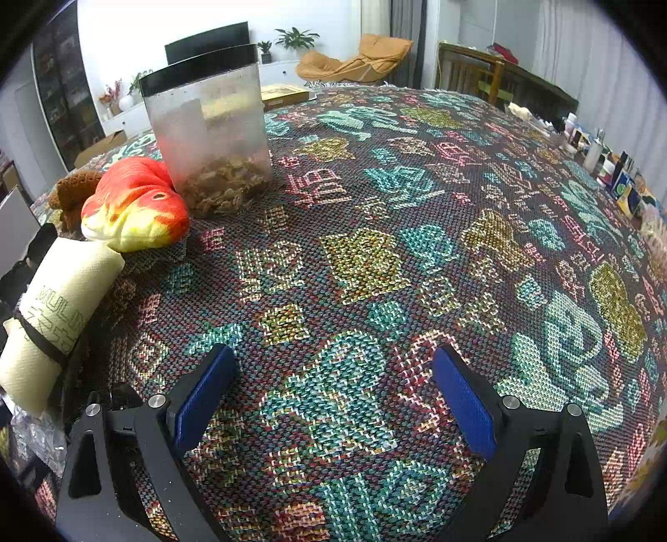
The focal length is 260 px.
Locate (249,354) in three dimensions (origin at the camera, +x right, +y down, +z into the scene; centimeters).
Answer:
(-4.0, 3.9, 12.0)

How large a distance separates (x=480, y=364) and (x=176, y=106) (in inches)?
9.01

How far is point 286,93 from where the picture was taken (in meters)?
0.359

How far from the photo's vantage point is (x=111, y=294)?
0.466ft

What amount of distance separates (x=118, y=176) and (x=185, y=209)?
8.5cm

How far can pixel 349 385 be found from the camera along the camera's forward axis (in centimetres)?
11.0

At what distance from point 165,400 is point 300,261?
0.358ft

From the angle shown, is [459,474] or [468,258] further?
[468,258]

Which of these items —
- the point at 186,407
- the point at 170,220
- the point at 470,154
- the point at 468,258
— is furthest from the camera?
the point at 470,154

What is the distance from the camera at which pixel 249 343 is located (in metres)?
0.124

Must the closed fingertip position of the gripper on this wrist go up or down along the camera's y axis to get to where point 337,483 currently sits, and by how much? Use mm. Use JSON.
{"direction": "down", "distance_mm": 50}

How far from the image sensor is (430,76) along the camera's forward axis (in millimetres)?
1767

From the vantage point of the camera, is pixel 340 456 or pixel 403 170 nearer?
pixel 340 456

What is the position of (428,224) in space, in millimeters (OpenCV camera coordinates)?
(71, -37, 173)

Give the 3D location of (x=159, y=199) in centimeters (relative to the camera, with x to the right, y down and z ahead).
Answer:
(-10.0, -4.5, 12.3)

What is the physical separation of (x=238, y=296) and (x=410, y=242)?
0.113 metres

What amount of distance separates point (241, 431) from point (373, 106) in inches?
17.53

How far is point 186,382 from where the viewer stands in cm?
7.7

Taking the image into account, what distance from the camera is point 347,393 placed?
0.353 feet

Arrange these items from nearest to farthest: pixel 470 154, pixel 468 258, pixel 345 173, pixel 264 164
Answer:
1. pixel 468 258
2. pixel 264 164
3. pixel 345 173
4. pixel 470 154

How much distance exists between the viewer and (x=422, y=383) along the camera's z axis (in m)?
0.109

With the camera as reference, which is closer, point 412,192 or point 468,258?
point 468,258

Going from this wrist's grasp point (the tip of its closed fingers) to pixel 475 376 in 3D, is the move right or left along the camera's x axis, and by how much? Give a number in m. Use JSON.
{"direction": "right", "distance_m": 0.054}

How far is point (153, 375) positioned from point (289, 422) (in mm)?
81

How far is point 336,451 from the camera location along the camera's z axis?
3.60 inches

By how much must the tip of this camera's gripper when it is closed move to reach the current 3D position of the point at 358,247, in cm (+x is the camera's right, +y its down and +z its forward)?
(1.7, -5.4, 3.1)

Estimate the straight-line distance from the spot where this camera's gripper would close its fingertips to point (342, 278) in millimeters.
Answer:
40
